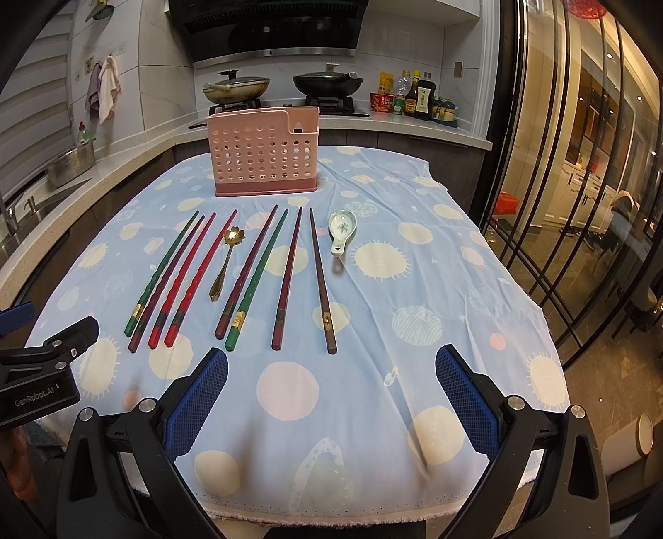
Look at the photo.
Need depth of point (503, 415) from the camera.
0.063 metres
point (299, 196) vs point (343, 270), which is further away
point (299, 196)
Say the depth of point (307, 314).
0.232 metres
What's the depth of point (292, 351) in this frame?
0.203 metres
